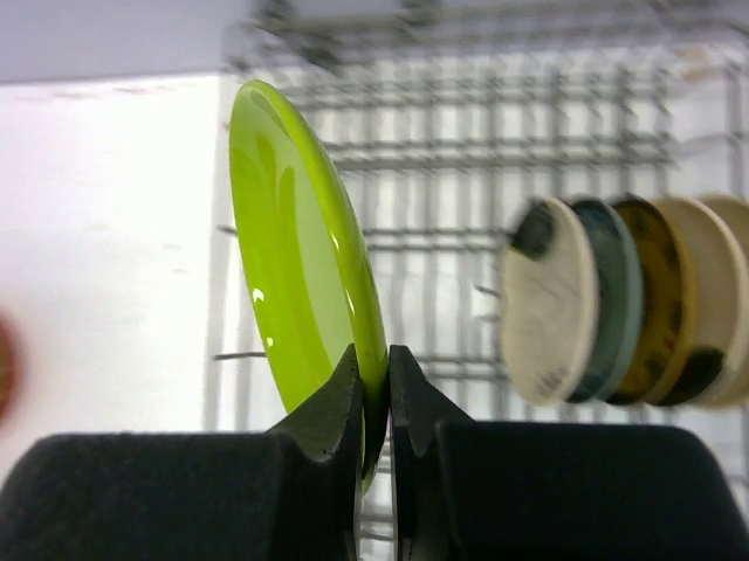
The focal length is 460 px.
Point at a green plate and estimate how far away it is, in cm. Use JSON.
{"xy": [308, 274], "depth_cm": 19.4}
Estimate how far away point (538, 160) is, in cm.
43.6
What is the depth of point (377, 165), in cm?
46.6
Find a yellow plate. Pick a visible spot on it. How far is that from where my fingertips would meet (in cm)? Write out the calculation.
Where the fingertips would meet: at (374, 355), depth: about 14.9 cm
Yellow plate: at (667, 332), depth: about 27.0 cm
Ahead = object depth - fingertip depth = 27.0 - 14.9 = 12.1 cm
Right of the fingertips: about 17.2 cm
Down from the fingertips: about 0.6 cm
Distance = sqrt(ahead^2 + right^2 + down^2) = sqrt(12.1^2 + 17.2^2 + 0.6^2) = 21.0 cm
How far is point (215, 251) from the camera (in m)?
0.49
